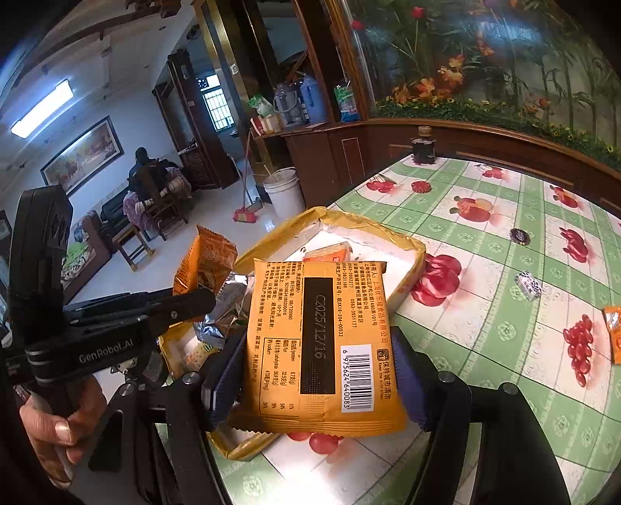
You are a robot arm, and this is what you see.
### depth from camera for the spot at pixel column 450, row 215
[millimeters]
338 mm

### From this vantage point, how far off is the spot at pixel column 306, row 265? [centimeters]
12.9 cm

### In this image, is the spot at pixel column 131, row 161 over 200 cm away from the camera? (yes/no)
yes

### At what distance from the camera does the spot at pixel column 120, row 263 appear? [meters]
2.642 m

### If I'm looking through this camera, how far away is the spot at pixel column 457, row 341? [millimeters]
195 mm

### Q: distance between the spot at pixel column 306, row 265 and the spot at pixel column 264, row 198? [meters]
2.509 m

